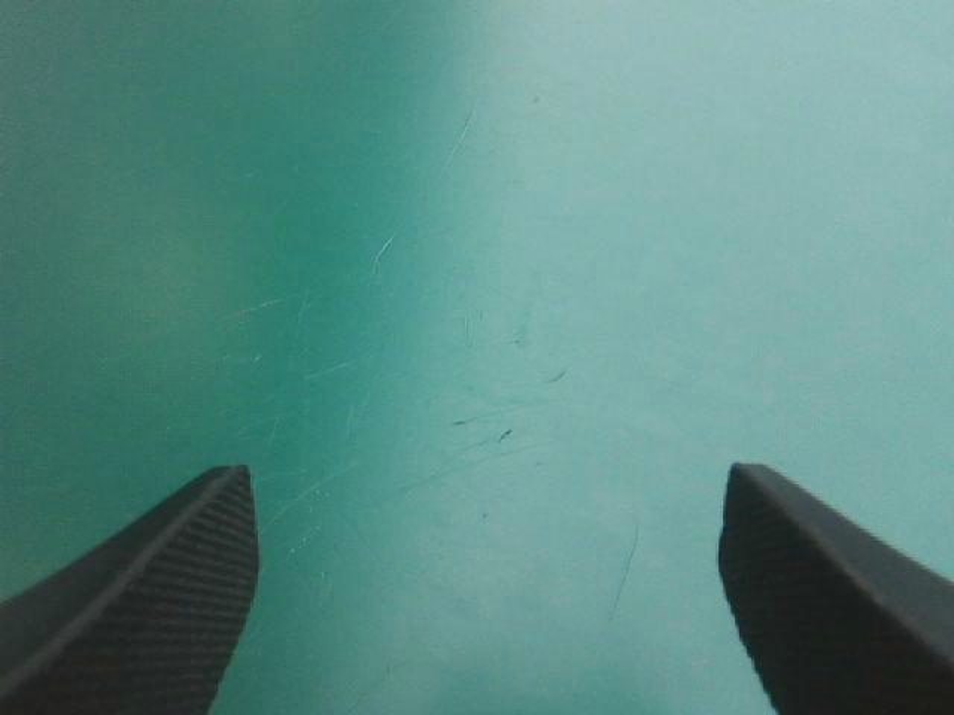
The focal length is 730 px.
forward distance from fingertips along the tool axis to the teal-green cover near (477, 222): 23.2 cm.
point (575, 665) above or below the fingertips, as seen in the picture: Below.
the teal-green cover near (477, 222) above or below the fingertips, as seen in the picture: Above.
